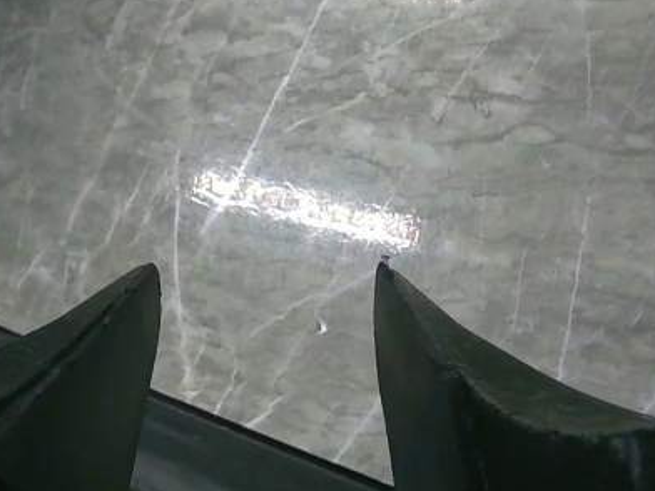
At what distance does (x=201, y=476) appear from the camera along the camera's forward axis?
39.3 centimetres

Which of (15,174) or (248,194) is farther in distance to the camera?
(15,174)

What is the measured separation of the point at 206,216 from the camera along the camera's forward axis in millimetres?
356

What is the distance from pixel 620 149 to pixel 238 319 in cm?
20.7

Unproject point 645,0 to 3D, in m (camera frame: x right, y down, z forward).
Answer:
(0.125, -0.096, 0.258)

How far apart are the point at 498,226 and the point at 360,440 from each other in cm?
13.5

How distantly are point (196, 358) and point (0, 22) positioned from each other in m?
0.237

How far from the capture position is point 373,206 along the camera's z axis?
0.319 m

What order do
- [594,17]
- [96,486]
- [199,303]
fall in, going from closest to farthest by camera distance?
[96,486] → [594,17] → [199,303]

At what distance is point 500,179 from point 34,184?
281mm

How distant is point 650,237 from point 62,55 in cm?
32.2

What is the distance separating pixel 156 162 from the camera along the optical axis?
361mm

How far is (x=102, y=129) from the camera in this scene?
14.56 inches

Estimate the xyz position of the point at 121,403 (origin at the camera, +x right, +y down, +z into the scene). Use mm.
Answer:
(-36, 27, 114)

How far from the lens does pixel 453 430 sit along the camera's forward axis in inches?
3.00

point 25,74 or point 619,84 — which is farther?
point 25,74

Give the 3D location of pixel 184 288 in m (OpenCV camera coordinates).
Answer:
(-0.081, 0.024, 0.371)

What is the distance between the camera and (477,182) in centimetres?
29.8

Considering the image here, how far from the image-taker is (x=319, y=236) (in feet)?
1.092

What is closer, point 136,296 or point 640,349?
point 136,296

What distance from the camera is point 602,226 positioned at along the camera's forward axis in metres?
0.283

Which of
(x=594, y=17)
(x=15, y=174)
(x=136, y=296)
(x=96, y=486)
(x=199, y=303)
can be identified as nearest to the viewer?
(x=96, y=486)

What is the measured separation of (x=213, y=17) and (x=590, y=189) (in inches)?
7.85
